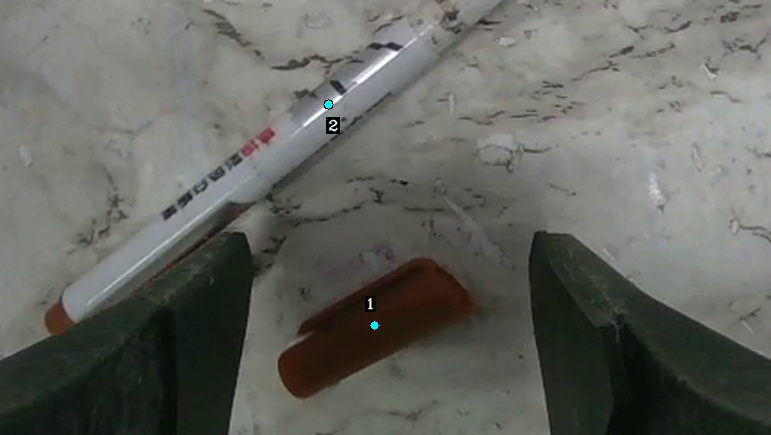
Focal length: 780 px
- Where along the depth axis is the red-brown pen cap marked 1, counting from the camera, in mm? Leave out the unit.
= 157
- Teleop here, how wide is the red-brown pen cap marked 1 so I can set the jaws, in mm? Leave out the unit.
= 15
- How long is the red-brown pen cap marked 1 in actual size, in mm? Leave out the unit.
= 43
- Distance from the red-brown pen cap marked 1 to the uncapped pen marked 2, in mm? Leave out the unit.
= 47
